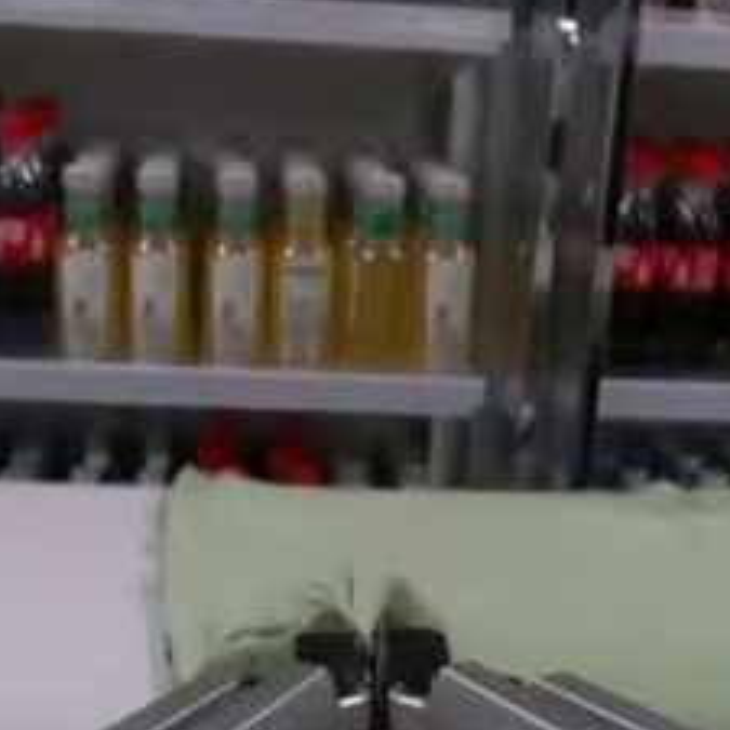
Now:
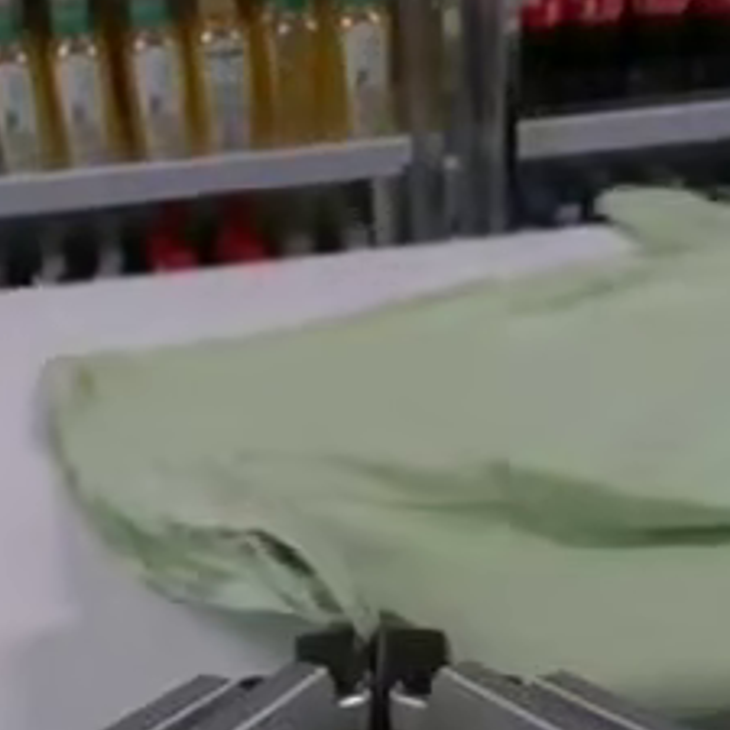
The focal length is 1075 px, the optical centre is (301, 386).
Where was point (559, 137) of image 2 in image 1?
[635, 400]
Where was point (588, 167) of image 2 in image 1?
[661, 434]
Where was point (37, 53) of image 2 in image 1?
[117, 244]
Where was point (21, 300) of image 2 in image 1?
[59, 490]
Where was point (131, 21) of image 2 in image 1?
[217, 226]
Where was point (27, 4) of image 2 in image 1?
[116, 196]
